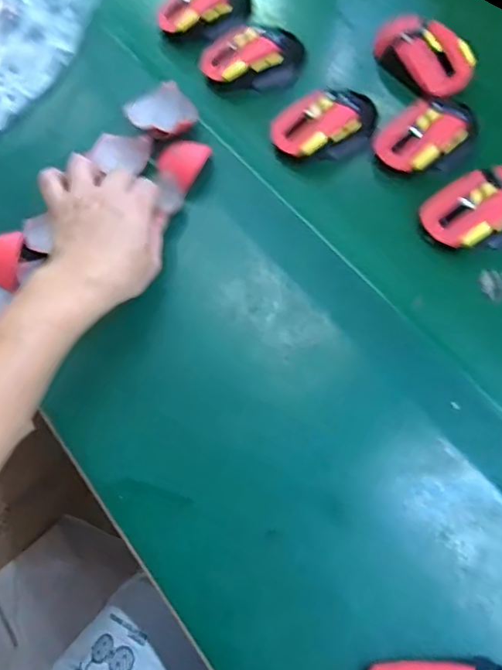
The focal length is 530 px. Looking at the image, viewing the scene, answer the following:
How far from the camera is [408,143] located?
543 mm

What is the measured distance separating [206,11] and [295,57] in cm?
11.5

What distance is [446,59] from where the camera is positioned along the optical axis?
23.45 inches

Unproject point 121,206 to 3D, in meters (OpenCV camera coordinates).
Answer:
(-0.106, -0.104, 0.435)

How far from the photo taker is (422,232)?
20.46 inches

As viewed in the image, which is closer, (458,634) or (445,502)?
(458,634)

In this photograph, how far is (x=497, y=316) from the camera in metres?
0.475

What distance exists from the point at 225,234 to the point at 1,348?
0.239 meters

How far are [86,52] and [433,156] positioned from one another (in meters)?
0.411

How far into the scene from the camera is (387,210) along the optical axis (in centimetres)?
53.9

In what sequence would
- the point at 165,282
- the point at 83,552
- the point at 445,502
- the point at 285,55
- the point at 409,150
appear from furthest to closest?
the point at 83,552 → the point at 285,55 → the point at 409,150 → the point at 165,282 → the point at 445,502

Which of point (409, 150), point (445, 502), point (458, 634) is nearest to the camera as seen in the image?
point (458, 634)

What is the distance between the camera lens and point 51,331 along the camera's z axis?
384mm

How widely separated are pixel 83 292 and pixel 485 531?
35.5 centimetres

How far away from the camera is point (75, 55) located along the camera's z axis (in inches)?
24.59

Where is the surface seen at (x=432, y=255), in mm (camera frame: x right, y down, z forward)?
(173, -75, 511)

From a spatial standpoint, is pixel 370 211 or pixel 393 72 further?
pixel 393 72

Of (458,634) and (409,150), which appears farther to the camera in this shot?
(409,150)

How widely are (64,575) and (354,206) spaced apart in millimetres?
871

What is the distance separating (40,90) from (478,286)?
51.2 cm

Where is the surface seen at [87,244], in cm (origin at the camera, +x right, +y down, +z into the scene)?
(-12.9, -7.1, 41.6)

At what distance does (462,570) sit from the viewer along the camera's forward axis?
1.266 ft

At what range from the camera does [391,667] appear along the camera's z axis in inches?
13.52
